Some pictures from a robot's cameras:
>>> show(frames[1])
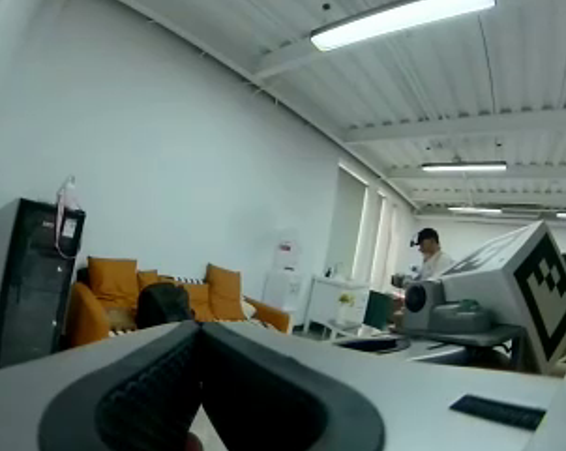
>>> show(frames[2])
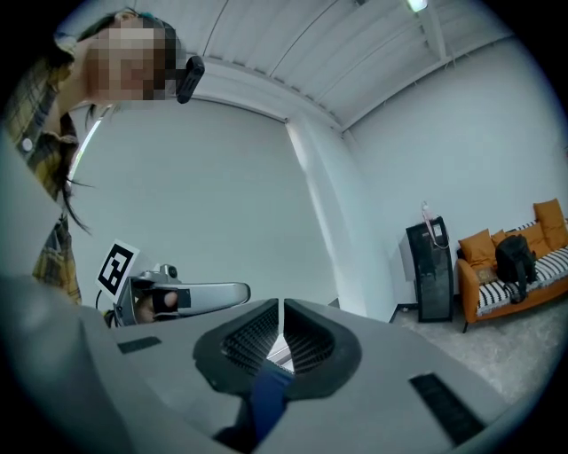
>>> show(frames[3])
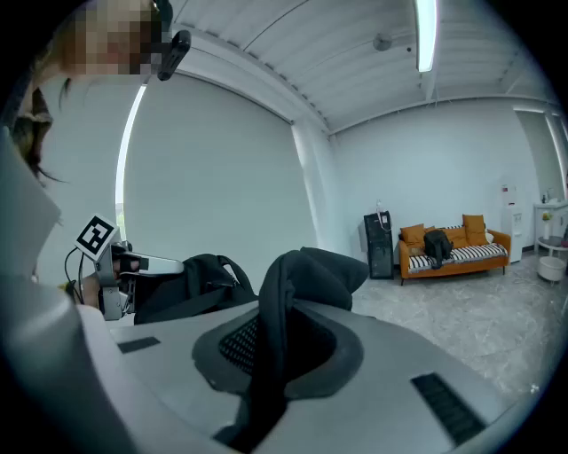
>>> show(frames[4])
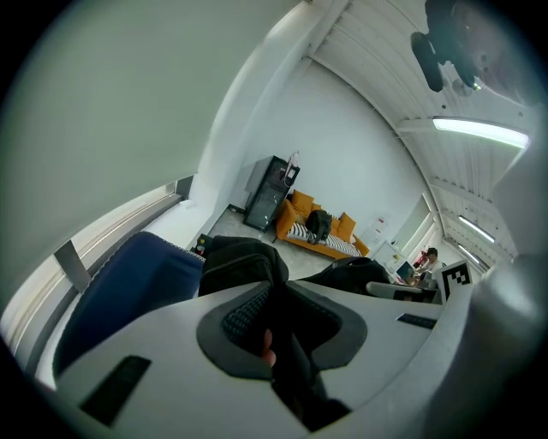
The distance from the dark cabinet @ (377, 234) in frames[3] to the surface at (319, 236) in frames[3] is 0.92m.
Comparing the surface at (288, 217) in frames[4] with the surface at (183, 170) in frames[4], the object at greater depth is the surface at (288, 217) in frames[4].
